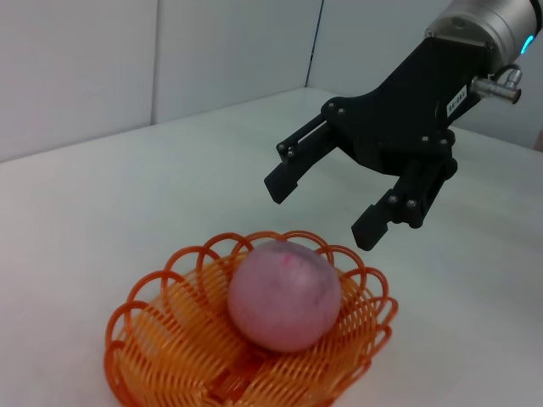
does the point at [476, 224] sit further than 0.3 m away from the lens
True or false?
Answer:
true
Depth to the point at [462, 233], please. (Unit: m) Number only.
Answer:
0.462
dist the point at [476, 224] to the point at [154, 15]? (Unit: m) Number only.
Answer:
0.374
Camera-wise, the point at [521, 116] or the point at [68, 125], which is closer?
Answer:
point at [68, 125]
Okay, how far behind the point at [154, 15] does the point at [336, 35] sit? (Unit: m) Number only.
Answer:
0.286
Between the point at [336, 35] and the point at [462, 233], how far is it? (Unit: m) Number only.
Answer:
0.461
Depth reading at the point at [103, 26]? (Unit: m) Number only.
Answer:
0.480
